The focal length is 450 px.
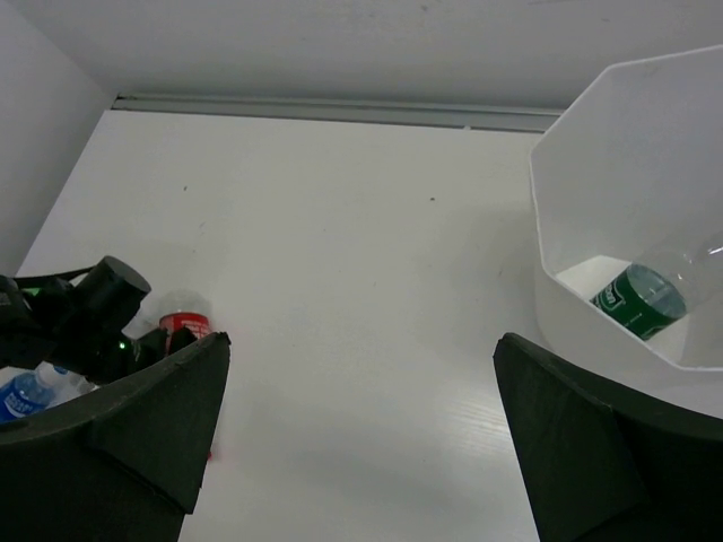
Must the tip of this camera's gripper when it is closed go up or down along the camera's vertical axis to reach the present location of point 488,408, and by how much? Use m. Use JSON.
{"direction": "down", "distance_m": 0.130}

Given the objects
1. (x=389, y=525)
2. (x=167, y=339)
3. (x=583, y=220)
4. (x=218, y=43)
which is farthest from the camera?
(x=218, y=43)

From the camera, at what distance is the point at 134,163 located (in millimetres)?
816

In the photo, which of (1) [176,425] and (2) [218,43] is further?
(2) [218,43]

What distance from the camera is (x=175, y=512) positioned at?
0.11 m

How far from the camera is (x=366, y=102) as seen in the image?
744 mm

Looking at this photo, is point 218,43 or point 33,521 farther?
point 218,43

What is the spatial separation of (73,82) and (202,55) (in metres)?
0.36

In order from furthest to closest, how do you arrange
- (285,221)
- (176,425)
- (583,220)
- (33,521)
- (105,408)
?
(285,221) → (583,220) → (176,425) → (105,408) → (33,521)

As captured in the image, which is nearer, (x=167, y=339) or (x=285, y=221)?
(x=167, y=339)

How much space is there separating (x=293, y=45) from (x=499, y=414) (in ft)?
2.03

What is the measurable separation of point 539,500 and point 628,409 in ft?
0.15

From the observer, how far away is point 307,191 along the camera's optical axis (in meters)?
0.69

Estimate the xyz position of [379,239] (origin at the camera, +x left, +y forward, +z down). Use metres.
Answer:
(-0.013, 0.626, -0.051)

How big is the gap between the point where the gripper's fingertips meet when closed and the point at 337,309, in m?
0.46

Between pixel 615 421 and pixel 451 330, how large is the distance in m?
0.48

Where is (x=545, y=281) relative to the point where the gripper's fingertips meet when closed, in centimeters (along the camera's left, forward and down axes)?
(-11.8, 14.3, -1.8)

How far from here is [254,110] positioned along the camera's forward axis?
79.8 centimetres

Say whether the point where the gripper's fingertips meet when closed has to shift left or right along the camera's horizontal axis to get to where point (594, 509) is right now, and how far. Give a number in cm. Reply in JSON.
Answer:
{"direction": "right", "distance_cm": 4.7}

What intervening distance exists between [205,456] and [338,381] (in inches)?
17.66

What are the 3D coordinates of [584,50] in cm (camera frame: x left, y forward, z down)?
(-27.5, 56.3, -29.0)

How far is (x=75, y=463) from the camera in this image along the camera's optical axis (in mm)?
69

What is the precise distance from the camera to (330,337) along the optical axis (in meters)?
0.59

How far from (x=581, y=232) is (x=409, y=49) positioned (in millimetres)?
371

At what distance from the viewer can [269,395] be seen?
0.58 meters

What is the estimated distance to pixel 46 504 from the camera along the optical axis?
63 mm

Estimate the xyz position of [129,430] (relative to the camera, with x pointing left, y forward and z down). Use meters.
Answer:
(0.046, 0.084, 0.030)
